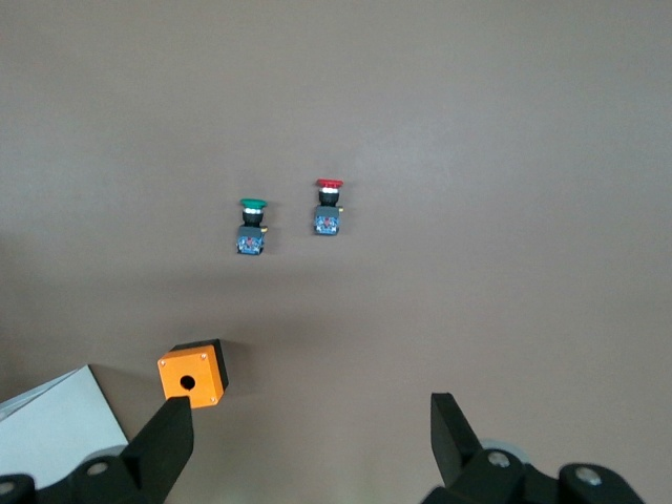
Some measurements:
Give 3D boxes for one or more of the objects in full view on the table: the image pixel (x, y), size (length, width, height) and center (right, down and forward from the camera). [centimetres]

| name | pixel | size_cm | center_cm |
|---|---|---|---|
| small toy figure | [327, 219] | [7.9, 3.5, 2.7] | [-1.0, -6.5, 58.8] |
| small toy figure | [251, 235] | [7.7, 3.8, 2.7] | [-11.9, -3.7, 59.2] |

